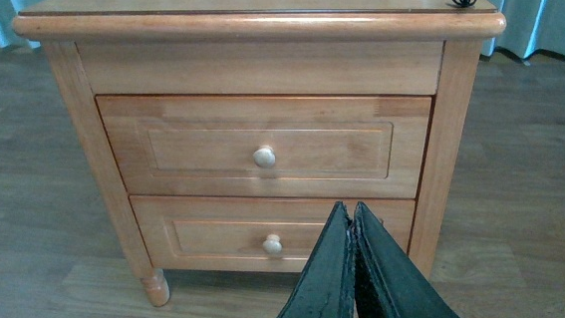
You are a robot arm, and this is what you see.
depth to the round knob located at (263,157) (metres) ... 0.451
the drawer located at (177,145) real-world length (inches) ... 14.5
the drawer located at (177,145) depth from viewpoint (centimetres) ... 46.8
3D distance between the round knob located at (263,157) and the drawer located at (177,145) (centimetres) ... 10.5
